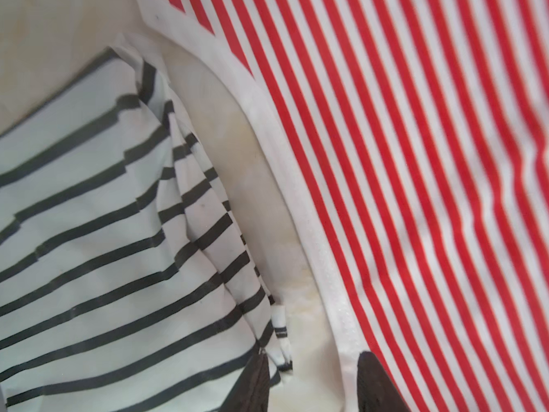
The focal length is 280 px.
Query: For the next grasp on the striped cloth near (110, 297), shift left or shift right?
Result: left
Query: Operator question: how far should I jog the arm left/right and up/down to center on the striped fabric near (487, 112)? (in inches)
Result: 3 inches right and 3 inches up
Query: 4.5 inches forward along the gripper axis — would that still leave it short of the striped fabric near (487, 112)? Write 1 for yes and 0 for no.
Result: 0
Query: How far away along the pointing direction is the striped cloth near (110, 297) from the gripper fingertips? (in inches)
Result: 2 inches
